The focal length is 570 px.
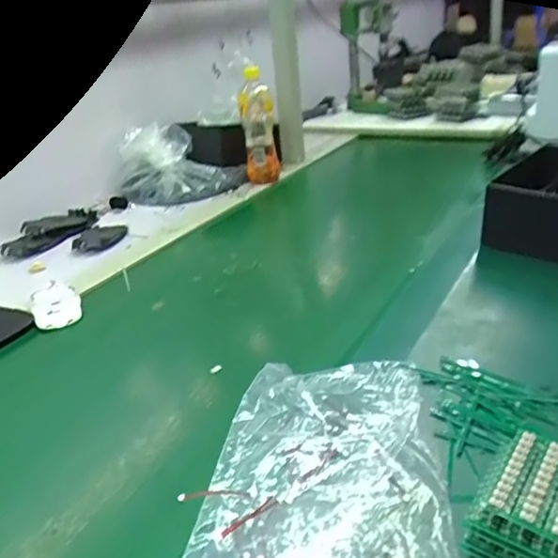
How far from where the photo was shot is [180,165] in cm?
112.9

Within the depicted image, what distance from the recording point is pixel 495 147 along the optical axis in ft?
3.599

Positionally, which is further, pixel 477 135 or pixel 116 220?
pixel 477 135

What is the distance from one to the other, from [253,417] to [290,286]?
32.48 inches

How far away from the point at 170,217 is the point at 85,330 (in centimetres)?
37.2

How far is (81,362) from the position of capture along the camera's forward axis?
693 millimetres

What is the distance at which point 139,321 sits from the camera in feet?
2.344

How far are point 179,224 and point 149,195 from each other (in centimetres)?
13.9

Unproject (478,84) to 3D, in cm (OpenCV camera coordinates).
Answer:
(50.8, -49.6, 144.3)

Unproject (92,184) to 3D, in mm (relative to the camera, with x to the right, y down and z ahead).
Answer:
(-362, -183, 1100)

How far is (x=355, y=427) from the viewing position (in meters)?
0.470

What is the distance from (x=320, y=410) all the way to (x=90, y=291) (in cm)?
40.8

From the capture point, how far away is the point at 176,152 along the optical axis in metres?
1.155

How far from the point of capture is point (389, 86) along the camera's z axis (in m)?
1.581

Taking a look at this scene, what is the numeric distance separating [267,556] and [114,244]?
66.0 centimetres

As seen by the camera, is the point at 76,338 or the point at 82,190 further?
the point at 82,190

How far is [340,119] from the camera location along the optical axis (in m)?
1.750

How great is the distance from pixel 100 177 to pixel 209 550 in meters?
0.881

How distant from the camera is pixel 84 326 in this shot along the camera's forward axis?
70.7cm

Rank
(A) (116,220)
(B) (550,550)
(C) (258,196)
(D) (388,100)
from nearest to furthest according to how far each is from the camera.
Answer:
(B) (550,550) < (A) (116,220) < (C) (258,196) < (D) (388,100)

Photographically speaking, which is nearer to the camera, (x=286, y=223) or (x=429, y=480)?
(x=429, y=480)

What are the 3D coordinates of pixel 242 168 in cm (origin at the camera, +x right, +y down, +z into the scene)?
(-7.4, -22.6, 116.4)

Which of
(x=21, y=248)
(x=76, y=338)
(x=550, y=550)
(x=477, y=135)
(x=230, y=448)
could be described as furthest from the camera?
(x=477, y=135)
